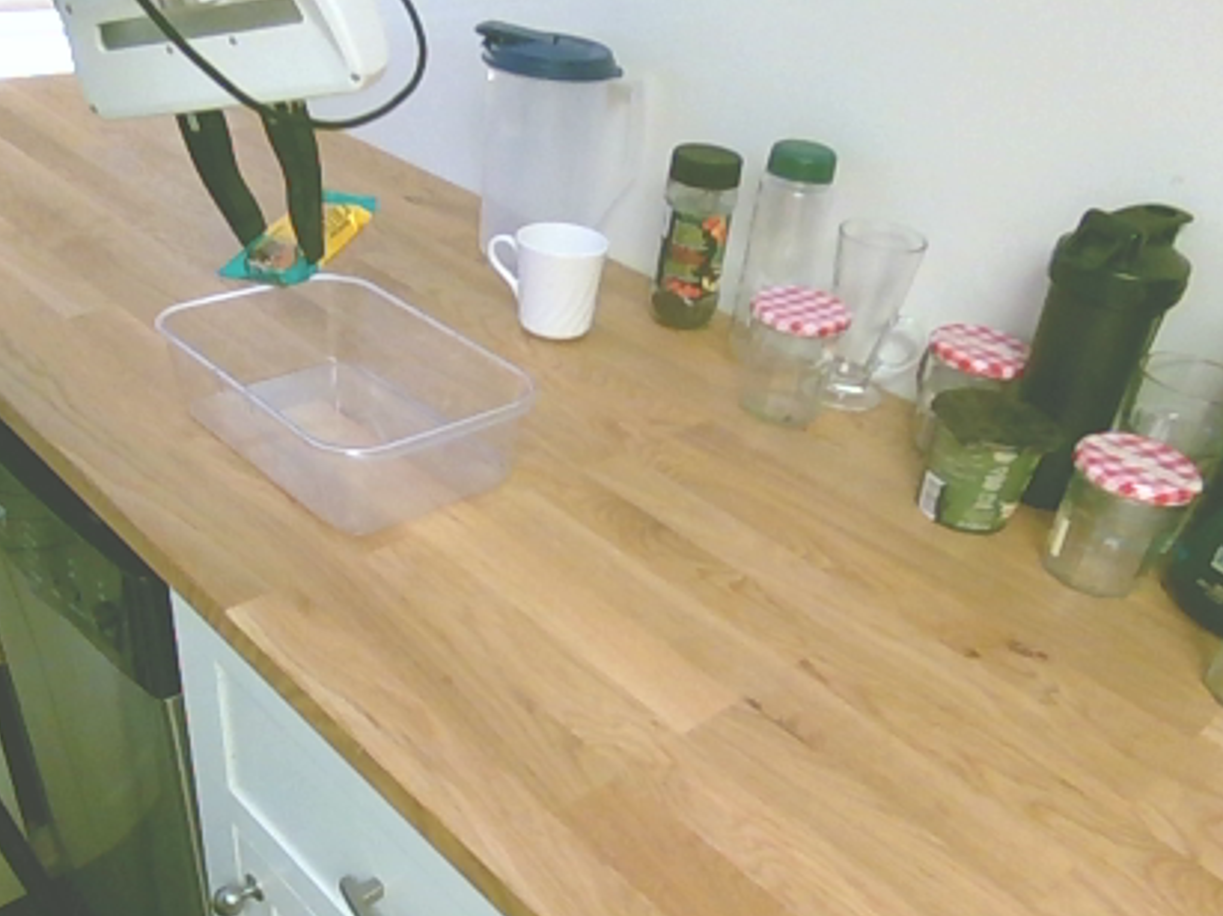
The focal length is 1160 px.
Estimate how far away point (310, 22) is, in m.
0.626
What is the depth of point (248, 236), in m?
0.736
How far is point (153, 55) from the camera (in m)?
0.672
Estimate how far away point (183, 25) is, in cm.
65.6
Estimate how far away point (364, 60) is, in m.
0.634
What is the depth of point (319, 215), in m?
0.727
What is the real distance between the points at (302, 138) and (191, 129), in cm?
7.1
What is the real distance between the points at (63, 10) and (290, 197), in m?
0.160
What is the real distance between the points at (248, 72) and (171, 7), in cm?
5.4
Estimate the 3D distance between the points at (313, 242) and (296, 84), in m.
0.099
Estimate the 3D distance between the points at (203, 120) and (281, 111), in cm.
5.6
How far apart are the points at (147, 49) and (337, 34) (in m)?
0.130
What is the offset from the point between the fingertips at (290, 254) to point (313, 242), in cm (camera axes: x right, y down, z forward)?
2.0, -0.1, -2.0
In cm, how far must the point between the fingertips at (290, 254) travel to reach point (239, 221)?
3.6
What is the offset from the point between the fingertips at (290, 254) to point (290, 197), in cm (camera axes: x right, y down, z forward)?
0.9, -2.2, -4.0
